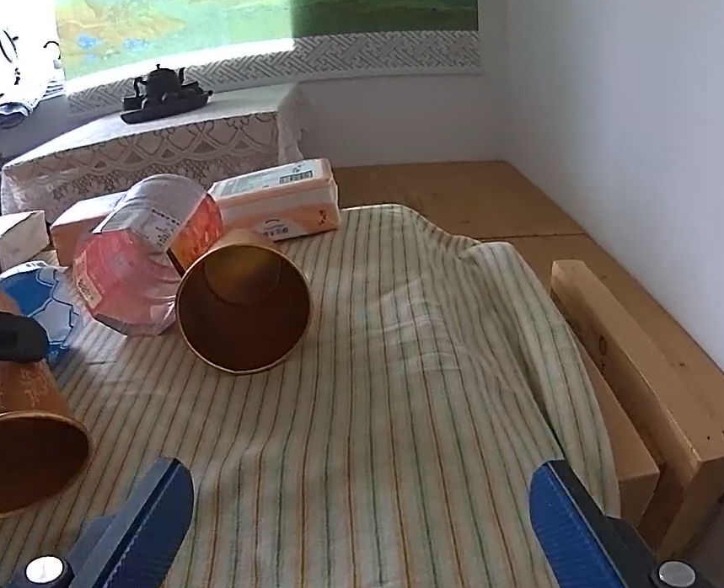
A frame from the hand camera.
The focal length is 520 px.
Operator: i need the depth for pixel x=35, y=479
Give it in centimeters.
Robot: Approx. 17.0 centimeters.
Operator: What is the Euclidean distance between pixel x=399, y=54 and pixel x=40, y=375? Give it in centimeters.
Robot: Approx. 170.2 centimeters.
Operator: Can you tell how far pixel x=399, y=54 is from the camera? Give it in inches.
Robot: Approx. 64.2 inches.
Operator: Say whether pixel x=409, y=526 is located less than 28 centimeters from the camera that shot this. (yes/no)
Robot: Yes.
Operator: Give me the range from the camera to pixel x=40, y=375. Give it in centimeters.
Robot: Approx. 17.6 centimeters.
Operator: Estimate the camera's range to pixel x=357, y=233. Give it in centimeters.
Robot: Approx. 42.6 centimeters.
